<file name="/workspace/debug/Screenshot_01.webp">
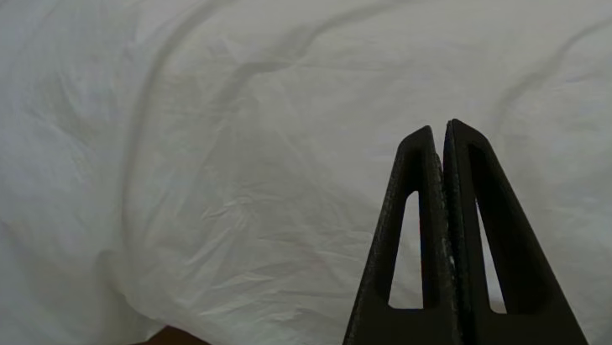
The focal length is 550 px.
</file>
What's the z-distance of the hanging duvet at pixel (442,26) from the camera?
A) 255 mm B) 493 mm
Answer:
B
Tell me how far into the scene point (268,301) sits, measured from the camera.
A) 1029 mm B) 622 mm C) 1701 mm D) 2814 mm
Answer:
B
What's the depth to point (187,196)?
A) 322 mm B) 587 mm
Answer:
B
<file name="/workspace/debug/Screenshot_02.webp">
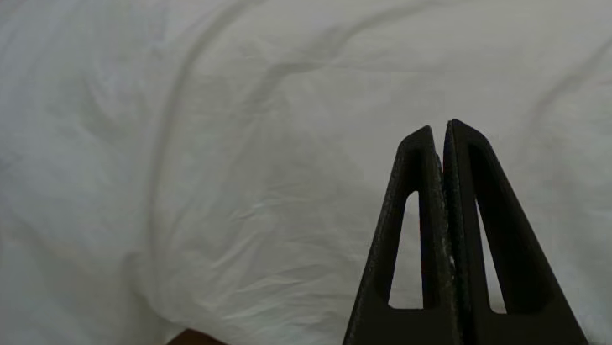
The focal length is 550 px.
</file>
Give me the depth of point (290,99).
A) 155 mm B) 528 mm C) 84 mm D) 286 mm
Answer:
B
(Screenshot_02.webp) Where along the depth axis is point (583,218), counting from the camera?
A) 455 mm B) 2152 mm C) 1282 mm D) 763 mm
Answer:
A
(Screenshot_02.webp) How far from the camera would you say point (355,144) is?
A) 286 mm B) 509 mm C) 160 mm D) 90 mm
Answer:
B
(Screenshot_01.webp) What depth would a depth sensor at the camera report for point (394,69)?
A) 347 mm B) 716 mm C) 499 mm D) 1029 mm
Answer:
C
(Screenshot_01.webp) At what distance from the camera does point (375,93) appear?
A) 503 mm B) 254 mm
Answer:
A
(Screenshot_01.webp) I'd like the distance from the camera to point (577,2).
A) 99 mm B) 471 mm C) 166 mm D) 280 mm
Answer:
B
